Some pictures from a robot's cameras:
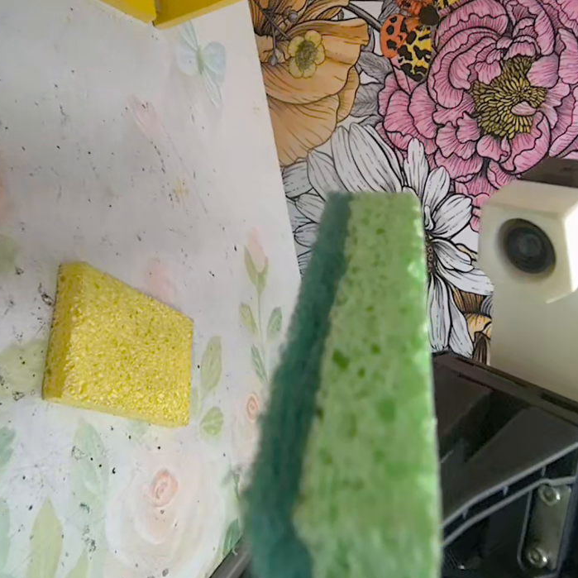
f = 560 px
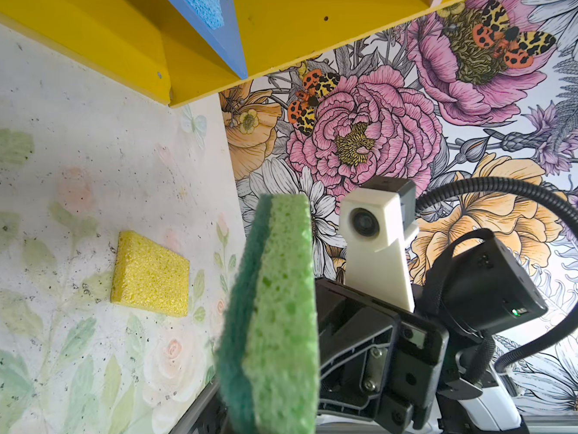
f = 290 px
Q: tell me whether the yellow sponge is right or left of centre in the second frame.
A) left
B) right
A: A
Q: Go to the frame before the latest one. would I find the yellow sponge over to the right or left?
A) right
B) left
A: B
